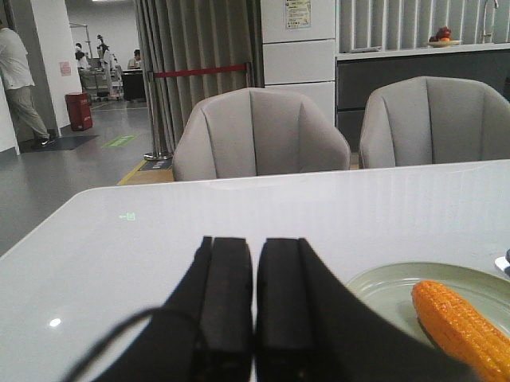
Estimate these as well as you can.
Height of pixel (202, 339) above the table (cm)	22
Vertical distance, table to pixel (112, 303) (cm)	0
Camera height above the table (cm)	27
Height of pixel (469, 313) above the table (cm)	4
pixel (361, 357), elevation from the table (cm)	23
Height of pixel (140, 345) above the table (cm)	23
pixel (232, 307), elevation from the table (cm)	22
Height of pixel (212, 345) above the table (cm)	22
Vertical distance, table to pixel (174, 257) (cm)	0
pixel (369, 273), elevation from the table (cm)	3
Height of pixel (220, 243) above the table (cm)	22
